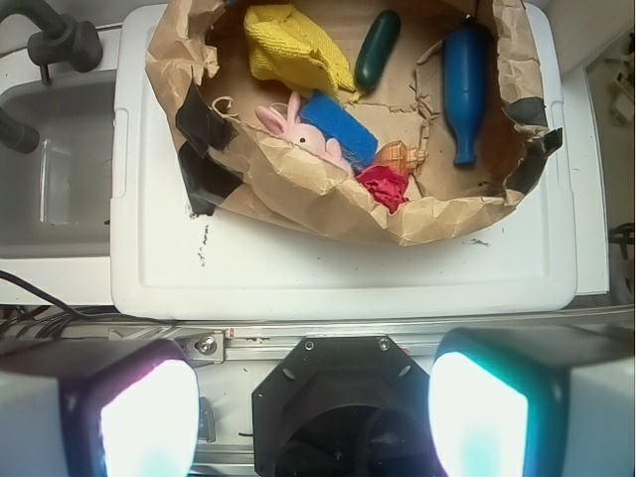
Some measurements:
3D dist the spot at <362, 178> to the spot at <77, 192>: 262 millimetres
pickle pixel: <377, 49>
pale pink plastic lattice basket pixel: Not visible
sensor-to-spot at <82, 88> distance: 295 millimetres
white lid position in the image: <329, 269>
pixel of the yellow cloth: <293, 45>
